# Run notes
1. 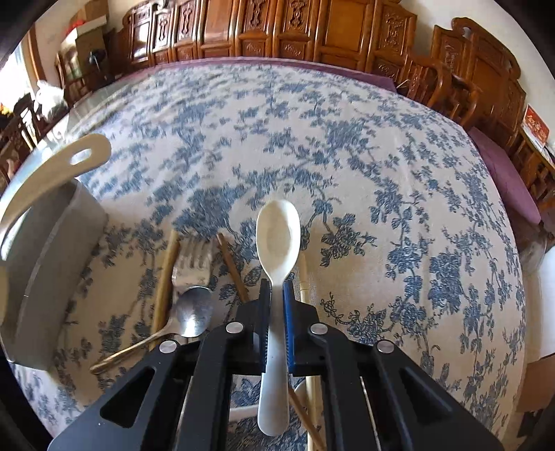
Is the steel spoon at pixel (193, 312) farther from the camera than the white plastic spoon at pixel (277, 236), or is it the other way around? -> The white plastic spoon.
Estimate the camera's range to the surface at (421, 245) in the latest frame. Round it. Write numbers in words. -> Sixteen centimetres.
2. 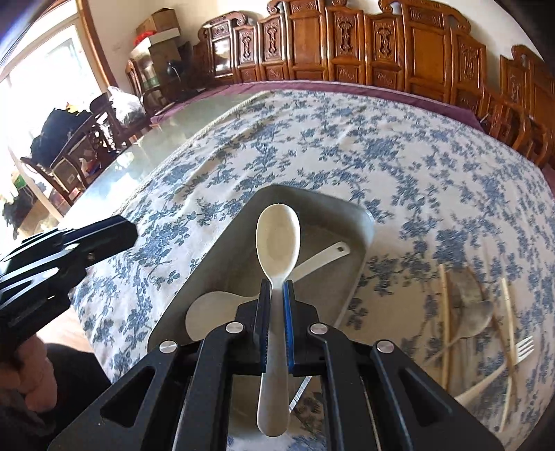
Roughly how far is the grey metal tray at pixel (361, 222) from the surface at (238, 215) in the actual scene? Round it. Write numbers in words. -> Eleven centimetres.
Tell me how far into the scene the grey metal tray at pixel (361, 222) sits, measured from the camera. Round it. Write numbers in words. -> Eighteen centimetres.
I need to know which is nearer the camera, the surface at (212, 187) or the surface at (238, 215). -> The surface at (238, 215).
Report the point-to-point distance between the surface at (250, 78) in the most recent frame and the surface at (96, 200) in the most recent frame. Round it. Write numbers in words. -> One hundred thirty-three centimetres.
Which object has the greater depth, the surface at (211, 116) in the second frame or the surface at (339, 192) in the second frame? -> The surface at (211, 116) in the second frame.
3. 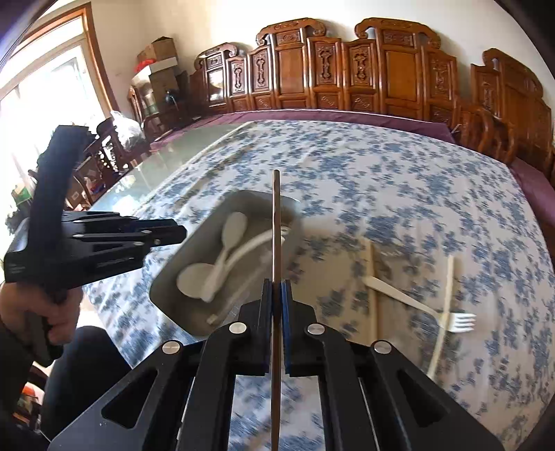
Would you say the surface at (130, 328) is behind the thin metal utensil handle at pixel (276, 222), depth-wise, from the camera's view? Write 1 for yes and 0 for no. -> 1
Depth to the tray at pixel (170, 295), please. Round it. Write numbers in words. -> Twenty-five centimetres.
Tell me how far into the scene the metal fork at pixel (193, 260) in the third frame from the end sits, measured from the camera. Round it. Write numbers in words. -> Fifteen centimetres.
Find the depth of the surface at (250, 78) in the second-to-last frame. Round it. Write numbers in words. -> One hundred twenty-three centimetres.
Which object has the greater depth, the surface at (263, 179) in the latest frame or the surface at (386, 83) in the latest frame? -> The surface at (386, 83) in the latest frame.
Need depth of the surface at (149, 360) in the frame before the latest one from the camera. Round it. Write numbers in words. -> Six centimetres.
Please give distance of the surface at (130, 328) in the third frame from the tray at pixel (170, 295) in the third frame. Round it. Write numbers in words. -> Ten centimetres.
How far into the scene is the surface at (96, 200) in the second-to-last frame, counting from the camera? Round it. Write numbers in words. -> Forty-three centimetres.
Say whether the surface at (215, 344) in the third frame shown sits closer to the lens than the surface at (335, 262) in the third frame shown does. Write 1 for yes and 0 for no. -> 1
